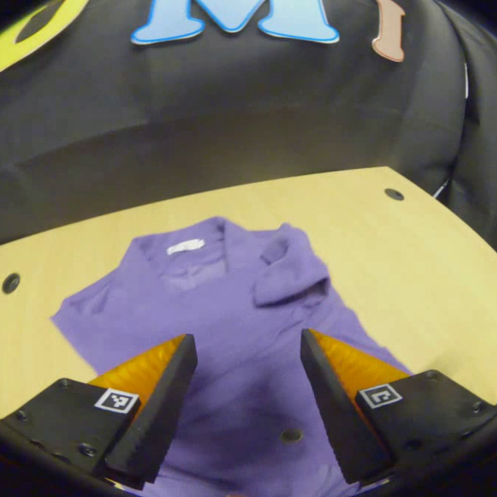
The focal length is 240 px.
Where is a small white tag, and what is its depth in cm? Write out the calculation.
Location: (188, 245)
Endpoints: (167, 249), (205, 242)
Span in pixels = √((205 - 167)² + (249 - 242)²) = 39 px
Physical span ≈ 6.4 cm
Distance = focal length × physical span / span in pixels = 240 × 6.4 / 39 = 39.4 cm
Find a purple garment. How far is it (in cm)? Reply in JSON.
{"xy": [237, 290], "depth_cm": 27.8}
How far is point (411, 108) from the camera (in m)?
0.476
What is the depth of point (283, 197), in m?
0.500
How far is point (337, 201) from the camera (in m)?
0.486
